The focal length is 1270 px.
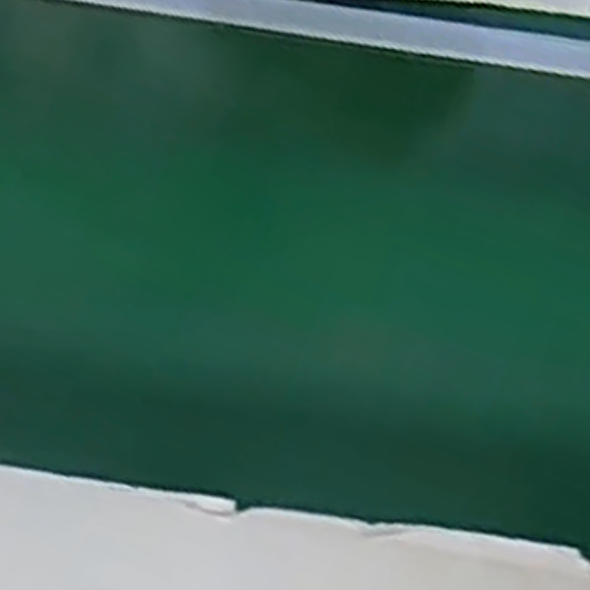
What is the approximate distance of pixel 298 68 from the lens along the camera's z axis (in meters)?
1.233

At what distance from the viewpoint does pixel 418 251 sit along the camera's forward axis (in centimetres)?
128.4

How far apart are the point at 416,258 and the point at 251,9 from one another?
0.527 meters

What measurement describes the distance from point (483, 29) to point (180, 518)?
0.464m

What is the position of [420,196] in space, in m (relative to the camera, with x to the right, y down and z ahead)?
(0.126, -0.098, 1.272)

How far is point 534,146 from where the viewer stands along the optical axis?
123.3cm

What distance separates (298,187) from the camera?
1.280m

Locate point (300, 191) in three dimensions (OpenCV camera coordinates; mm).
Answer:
(6, -104, 1281)

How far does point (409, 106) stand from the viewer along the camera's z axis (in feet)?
4.080

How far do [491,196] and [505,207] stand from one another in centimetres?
1.8

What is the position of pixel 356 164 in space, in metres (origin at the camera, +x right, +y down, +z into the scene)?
(0.062, -0.131, 1.275)

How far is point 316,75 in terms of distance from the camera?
1236 mm

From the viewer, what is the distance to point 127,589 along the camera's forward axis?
40.8 centimetres

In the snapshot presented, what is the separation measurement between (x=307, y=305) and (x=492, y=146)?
24.9 cm

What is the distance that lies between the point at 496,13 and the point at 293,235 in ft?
1.735

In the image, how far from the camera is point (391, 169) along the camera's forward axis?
127.2 cm

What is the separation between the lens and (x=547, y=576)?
0.425 meters
